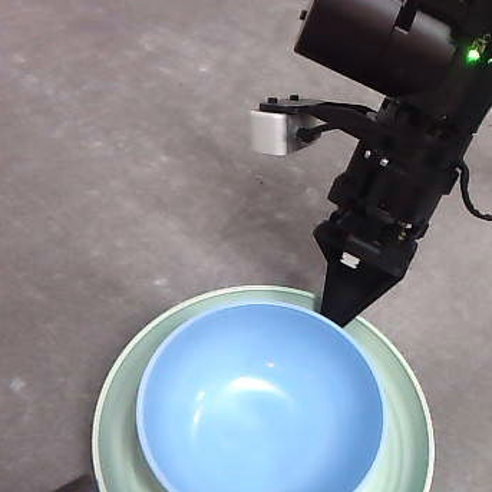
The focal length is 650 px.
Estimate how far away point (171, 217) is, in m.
0.541
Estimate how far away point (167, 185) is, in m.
0.564
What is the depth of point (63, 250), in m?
0.497
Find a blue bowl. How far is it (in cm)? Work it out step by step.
Location: (263, 415)
Edge pixels: (136, 416), (383, 416)
Span in the image = 383 - 136 = 247 px
True span: about 14.9 cm
Distance from the camera = focal length * true span / span in the image = 650 * 14.9 / 247 = 39.2 cm
